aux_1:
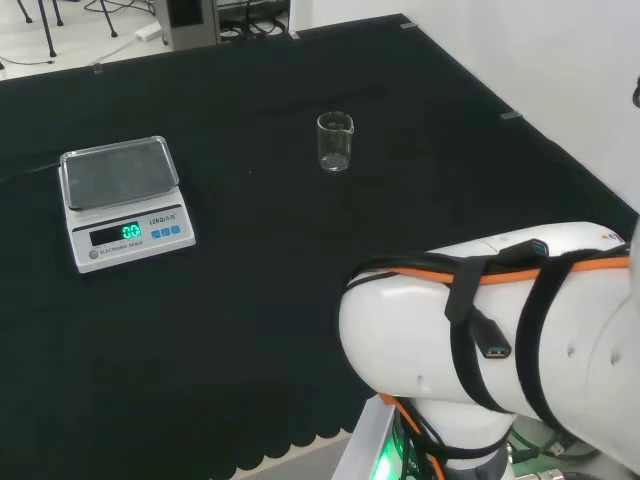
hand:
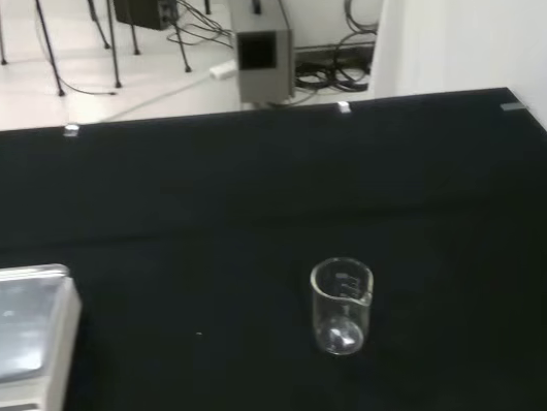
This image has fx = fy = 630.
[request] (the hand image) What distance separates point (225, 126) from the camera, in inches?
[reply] Approximately 44.9 inches.
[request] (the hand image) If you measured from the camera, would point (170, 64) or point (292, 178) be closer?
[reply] Point (292, 178).
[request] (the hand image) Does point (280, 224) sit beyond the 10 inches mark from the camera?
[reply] Yep.
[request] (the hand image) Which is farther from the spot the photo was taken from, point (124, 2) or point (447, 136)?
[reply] Point (124, 2).
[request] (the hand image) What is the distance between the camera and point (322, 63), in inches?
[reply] Approximately 110.4 inches.
